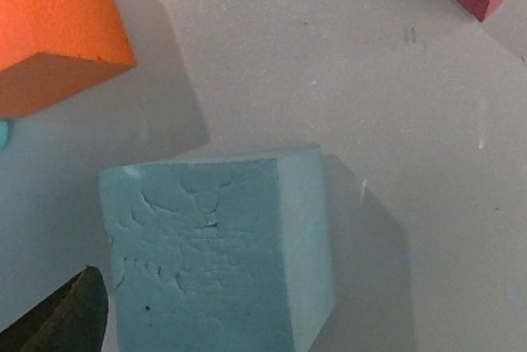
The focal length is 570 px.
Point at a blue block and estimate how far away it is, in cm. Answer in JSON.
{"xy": [222, 248], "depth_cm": 16.1}
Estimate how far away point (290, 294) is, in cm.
15.7
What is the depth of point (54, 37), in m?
0.18
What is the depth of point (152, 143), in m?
0.23
